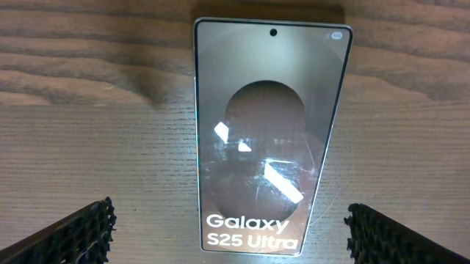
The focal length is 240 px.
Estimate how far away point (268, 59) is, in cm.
11.9
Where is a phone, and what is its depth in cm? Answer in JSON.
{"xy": [272, 62], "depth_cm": 12.0}
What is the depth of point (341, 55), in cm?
11.7
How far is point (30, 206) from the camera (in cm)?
16.9
